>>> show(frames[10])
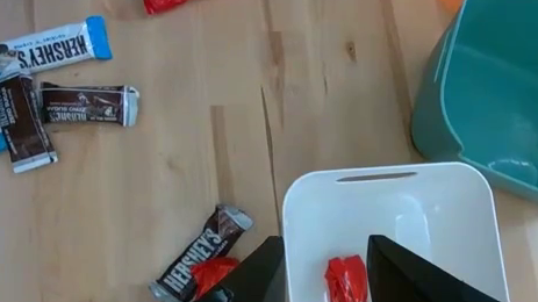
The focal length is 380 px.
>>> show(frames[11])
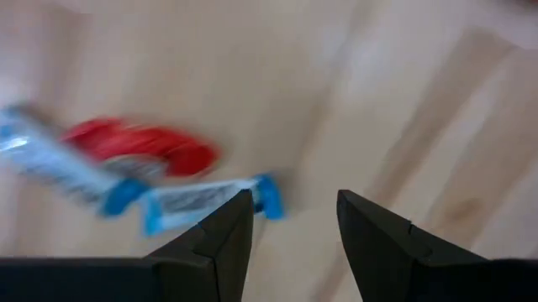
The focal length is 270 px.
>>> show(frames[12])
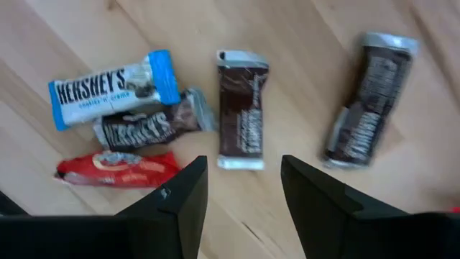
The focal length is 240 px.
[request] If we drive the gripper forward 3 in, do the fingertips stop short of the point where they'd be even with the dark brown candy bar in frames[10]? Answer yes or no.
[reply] Yes
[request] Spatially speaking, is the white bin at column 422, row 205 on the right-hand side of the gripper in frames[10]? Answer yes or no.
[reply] Yes
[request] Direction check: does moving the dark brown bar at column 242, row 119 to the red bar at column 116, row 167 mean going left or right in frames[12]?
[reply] Left
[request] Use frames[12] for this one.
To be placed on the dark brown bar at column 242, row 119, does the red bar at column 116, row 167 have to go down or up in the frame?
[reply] Up
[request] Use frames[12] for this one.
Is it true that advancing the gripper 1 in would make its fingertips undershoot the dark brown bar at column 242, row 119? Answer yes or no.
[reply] Yes
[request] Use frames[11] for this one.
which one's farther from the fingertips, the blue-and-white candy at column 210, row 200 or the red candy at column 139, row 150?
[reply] The red candy
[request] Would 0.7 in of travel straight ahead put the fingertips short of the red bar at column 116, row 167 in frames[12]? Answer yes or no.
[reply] Yes
